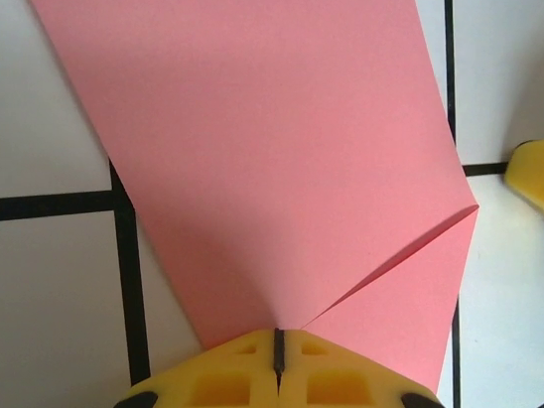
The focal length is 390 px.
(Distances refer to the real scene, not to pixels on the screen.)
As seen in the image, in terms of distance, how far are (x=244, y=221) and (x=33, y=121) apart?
4.6 centimetres

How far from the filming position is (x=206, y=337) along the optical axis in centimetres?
8.7

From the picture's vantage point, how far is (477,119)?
0.428ft

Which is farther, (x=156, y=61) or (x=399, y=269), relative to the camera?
(x=399, y=269)

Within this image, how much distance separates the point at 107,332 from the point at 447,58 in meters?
0.12

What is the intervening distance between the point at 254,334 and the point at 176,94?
0.177ft

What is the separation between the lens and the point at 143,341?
8.0 centimetres

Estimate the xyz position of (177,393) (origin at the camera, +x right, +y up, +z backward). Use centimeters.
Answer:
(-1.6, -3.1, -6.4)

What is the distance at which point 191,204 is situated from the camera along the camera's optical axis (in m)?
0.08

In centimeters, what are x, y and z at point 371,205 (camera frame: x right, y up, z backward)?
(2.8, -0.1, -10.9)

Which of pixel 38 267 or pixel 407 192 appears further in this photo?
pixel 407 192

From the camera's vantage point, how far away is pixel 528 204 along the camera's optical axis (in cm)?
14.7

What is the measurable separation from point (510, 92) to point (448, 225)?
0.186 feet

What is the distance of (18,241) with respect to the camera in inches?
2.70

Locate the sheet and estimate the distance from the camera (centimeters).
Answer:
(275, 135), 9.3 centimeters

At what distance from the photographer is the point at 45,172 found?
70mm

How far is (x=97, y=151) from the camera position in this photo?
74 mm

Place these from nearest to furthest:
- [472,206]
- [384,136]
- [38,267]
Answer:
[38,267], [384,136], [472,206]
